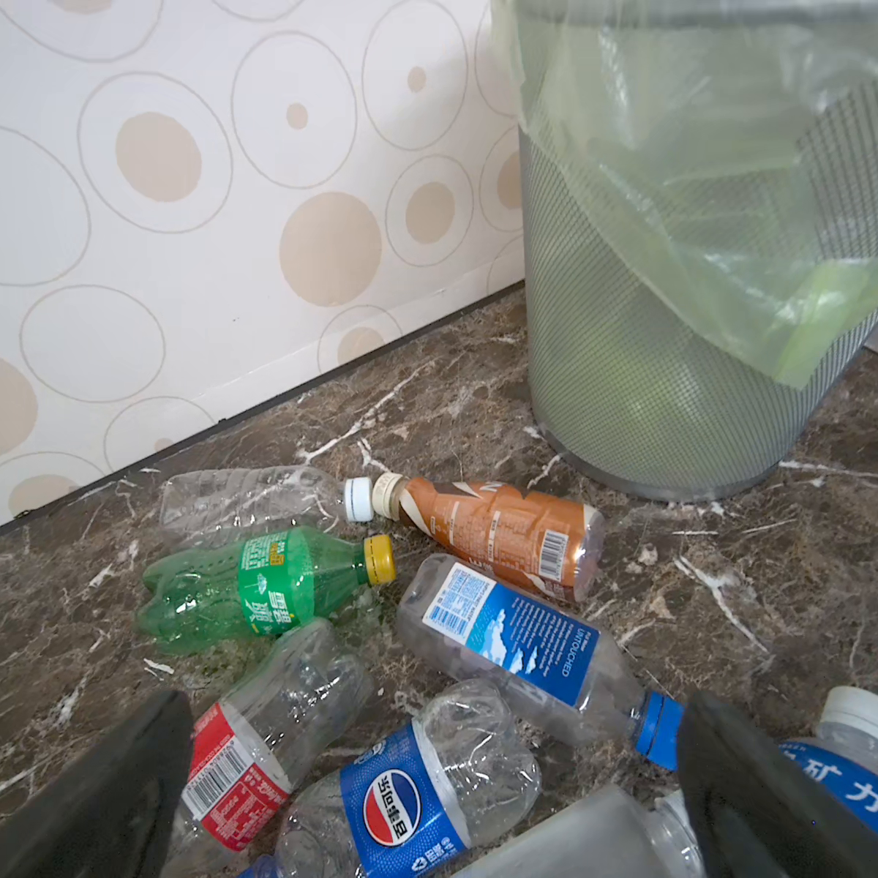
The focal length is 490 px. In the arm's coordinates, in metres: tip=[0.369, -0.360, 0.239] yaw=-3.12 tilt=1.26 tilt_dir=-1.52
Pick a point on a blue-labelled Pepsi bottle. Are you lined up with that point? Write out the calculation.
Blue-labelled Pepsi bottle: pixel (422, 792)
Where the gripper would land if it went straight down: (468, 875)
Offset right in the picture ≈ -0.018 m
Offset up in the picture ≈ 0.022 m
Picture right, in the arm's axes = (cos(yaw), sin(yaw)) = (cos(-3.12), sin(-3.12)) = (-1.000, -0.022)
Picture up, in the arm's axes = (-sin(yaw), cos(yaw)) = (0.022, -1.000)
Move = offset right · picture right + offset up · picture up = -0.018 · (-1.000, -0.022) + 0.022 · (0.022, -1.000) = (0.018, -0.022) m
New position = tip + move = (0.369, -0.360) + (0.018, -0.022) = (0.387, -0.382) m
Length of the move = √(0.018² + (-0.022)²) = 0.028 m
Lined up (within 0.02 m)? 0.028 ≥ 0.02, so no
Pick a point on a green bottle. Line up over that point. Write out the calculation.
Green bottle: pixel (261, 590)
Where the gripper would land if it went straight down: (468, 875)
Offset right in the picture ≈ -0.118 m
Offset up in the picture ≈ 0.125 m
Picture right, in the arm's axes = (cos(yaw), sin(yaw)) = (cos(-3.12), sin(-3.12)) = (-1.000, -0.022)
Picture up, in the arm's axes = (-sin(yaw), cos(yaw)) = (0.022, -1.000)
Move = offset right · picture right + offset up · picture up = -0.118 · (-1.000, -0.022) + 0.125 · (0.022, -1.000) = (0.121, -0.122) m
New position = tip + move = (0.369, -0.360) + (0.121, -0.122) = (0.490, -0.482) m
Length of the move = √(0.121² + (-0.122)²) = 0.172 m
Lined up before the move (within 0.02 m)? 0.172 ≥ 0.02, so no
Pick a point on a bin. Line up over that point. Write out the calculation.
Bin: pixel (649, 342)
Where the gripper would land if it went straight down: (468, 875)
Offset right in the picture ≈ 0.126 m
Offset up in the picture ≈ 0.211 m
Picture right, in the arm's axes = (cos(yaw), sin(yaw)) = (cos(-3.12), sin(-3.12)) = (-1.000, -0.022)
Picture up, in the arm's axes = (-sin(yaw), cos(yaw)) = (0.022, -1.000)
Move = offset right · picture right + offset up · picture up = 0.126 · (-1.000, -0.022) + 0.211 · (0.022, -1.000) = (-0.121, -0.214) m
New position = tip + move = (0.369, -0.360) + (-0.121, -0.214) = (0.248, -0.574) m
Length of the move = √((-0.121)² + (-0.214)²) = 0.246 m
Lined up before the move (within 0.02 m)? 0.246 ≥ 0.02, so no
